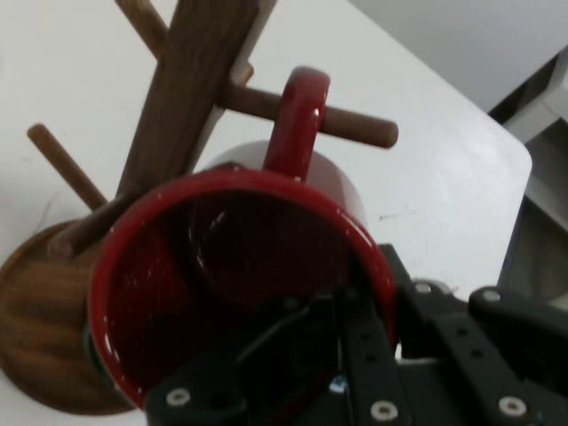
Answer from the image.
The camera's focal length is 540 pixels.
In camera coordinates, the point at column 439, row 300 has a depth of 14.4 cm.
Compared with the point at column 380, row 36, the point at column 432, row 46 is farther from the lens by 39.4 cm.
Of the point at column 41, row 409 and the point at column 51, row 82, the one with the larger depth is the point at column 51, row 82.
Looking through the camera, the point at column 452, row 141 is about 65.3 cm away.
